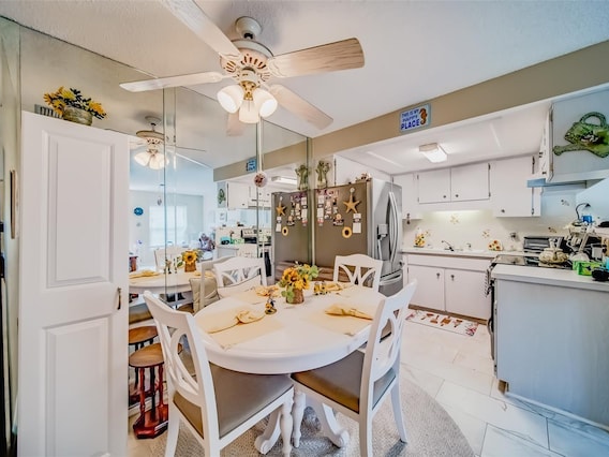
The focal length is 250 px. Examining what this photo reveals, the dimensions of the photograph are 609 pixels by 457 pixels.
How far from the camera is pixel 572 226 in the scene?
2692 millimetres

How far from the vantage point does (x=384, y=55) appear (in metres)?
1.66

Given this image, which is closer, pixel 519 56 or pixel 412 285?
pixel 412 285

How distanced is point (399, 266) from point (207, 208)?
2.47m

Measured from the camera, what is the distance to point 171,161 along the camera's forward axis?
2091 mm

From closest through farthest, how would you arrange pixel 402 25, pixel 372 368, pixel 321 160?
pixel 372 368
pixel 402 25
pixel 321 160

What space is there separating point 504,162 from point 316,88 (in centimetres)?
291

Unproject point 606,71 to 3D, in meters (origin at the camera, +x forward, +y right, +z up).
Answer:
(1.53, 1.89, 0.98)

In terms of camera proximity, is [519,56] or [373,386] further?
[519,56]

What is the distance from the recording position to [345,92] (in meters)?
2.16

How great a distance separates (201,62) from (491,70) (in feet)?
6.92

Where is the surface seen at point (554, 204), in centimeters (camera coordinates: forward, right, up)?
(320, 326, 31)

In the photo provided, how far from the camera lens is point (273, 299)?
1746 mm

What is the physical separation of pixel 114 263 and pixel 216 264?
0.79 meters

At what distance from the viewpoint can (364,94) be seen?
2.19 m

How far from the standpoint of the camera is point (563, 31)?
1.46 meters

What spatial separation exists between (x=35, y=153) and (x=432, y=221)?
464 cm

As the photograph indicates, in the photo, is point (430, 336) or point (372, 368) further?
point (430, 336)

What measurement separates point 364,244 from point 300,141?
161 cm

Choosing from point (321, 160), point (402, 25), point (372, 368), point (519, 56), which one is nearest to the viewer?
point (372, 368)

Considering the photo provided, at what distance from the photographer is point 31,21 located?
1437 mm

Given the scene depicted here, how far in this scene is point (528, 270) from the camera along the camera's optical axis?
196 cm

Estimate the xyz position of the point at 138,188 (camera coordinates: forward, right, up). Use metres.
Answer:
(1.95, -1.29, 0.31)
